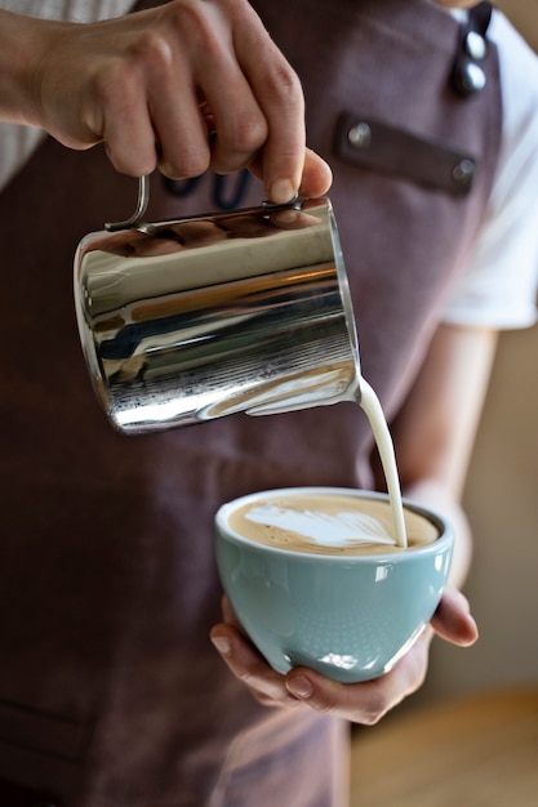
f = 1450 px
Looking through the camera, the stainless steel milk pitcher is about 21.6 in away.
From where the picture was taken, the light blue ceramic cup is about 23.6 in away.
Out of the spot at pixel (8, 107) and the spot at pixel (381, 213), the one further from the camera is the spot at pixel (381, 213).
